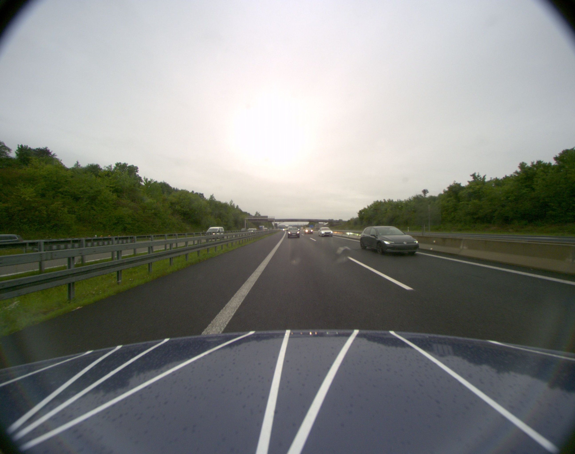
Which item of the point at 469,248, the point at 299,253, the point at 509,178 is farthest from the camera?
the point at 509,178

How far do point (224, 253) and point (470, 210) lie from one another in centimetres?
4423

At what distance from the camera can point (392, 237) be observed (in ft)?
34.9

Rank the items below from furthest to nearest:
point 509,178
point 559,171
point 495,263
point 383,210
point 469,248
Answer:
1. point 383,210
2. point 509,178
3. point 559,171
4. point 469,248
5. point 495,263

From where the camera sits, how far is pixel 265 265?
354 inches

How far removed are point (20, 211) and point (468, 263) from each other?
145 feet

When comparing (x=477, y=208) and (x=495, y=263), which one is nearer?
(x=495, y=263)

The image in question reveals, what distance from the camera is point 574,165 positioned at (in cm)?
2463

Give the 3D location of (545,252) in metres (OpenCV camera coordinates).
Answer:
(7.82, 0.72, 6.16)

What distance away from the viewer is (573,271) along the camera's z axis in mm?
5446

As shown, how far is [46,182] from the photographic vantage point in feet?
98.1

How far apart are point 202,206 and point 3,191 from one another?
3466 cm

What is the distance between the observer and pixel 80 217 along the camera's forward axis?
30638mm

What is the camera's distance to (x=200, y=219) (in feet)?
203

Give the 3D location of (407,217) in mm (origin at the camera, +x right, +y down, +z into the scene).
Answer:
(32167, -3197, 54444)

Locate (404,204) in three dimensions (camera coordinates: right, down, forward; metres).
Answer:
(34.51, -7.31, 60.19)

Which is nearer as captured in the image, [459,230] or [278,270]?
[278,270]

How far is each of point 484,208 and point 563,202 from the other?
914cm

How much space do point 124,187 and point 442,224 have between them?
67201 millimetres

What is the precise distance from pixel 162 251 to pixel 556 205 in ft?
145

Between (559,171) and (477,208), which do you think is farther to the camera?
(477,208)

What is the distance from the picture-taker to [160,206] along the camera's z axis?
45.2 m

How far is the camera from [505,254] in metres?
7.25
